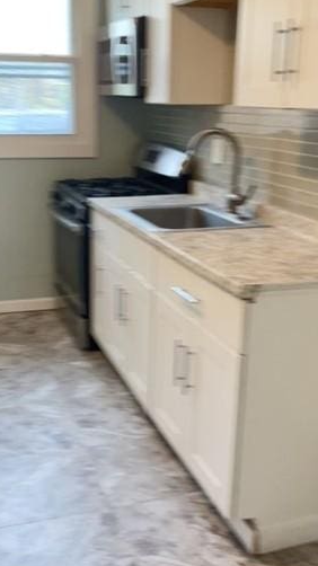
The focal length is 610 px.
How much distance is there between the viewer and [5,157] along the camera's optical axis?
3.80 metres

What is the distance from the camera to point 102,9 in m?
3.79

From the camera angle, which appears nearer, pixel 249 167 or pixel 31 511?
pixel 31 511

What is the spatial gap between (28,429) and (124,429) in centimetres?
42

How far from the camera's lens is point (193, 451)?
218 centimetres

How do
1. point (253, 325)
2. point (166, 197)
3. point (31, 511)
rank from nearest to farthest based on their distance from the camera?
1. point (253, 325)
2. point (31, 511)
3. point (166, 197)

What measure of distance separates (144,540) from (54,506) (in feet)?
1.18

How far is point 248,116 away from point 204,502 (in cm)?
169

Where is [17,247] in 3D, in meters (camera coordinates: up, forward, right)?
(0.23, 3.98, -0.93)

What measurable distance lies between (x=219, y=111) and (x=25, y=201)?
146 centimetres

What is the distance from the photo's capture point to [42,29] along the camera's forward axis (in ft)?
12.3

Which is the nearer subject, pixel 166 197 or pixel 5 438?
pixel 5 438

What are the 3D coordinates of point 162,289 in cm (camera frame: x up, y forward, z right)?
(-2, 237, 1)

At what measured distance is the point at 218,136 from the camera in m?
3.10

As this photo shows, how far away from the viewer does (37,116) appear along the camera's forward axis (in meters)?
3.85

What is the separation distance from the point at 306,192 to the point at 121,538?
57.1 inches

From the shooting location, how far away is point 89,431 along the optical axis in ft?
8.69

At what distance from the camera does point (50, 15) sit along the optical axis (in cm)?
374

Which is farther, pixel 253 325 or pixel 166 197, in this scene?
pixel 166 197

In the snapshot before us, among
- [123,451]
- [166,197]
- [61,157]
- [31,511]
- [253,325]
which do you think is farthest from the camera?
[61,157]

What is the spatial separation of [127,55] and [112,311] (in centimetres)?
138

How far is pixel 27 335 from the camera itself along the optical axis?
3678mm

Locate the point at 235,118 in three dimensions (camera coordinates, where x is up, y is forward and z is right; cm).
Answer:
(79, 296, 37)
